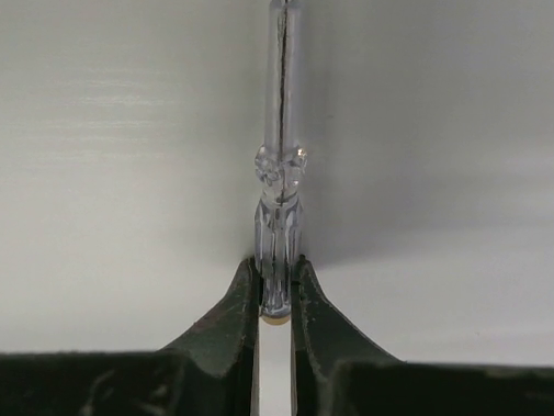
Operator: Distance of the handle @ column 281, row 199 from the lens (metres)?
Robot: 0.120 m from the camera.
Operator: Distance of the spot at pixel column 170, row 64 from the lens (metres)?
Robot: 0.094 m from the camera.
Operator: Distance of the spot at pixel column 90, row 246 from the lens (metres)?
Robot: 0.136 m from the camera.
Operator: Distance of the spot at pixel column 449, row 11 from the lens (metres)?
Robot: 0.088 m from the camera.
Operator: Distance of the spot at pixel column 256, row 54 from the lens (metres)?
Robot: 0.091 m from the camera.
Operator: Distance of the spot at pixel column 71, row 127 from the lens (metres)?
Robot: 0.104 m from the camera.
